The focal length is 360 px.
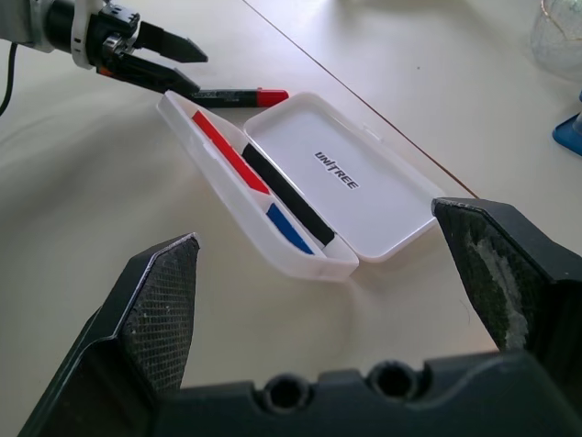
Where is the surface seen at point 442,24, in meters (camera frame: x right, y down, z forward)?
(0.216, -0.278, 0.514)

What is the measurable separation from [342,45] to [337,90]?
10.8 cm

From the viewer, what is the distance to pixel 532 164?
1.143ft

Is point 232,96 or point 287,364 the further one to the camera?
point 232,96

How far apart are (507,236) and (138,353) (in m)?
0.071

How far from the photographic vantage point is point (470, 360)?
0.049 m

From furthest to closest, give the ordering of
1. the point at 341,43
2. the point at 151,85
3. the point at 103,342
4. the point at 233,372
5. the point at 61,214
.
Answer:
the point at 341,43, the point at 151,85, the point at 61,214, the point at 233,372, the point at 103,342

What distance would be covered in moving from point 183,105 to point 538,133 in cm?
35.7

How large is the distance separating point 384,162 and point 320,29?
26.9cm

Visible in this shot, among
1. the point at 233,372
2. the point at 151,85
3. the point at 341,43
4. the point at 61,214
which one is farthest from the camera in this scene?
the point at 341,43

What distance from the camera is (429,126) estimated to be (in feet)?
1.227

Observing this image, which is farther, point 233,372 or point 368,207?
point 368,207

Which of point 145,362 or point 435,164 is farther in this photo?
point 435,164

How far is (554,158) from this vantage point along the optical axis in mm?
356

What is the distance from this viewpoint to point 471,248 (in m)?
0.083

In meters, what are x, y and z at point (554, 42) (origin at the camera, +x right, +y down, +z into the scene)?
(0.301, -0.200, 0.412)

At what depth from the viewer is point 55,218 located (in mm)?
278

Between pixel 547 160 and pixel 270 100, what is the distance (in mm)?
282

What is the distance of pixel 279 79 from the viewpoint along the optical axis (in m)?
0.417

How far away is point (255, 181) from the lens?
0.242 metres

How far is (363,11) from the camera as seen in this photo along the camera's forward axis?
53.6 cm

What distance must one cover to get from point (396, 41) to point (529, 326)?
0.503m

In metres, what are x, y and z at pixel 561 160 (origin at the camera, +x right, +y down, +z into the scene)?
(0.265, -0.057, 0.354)
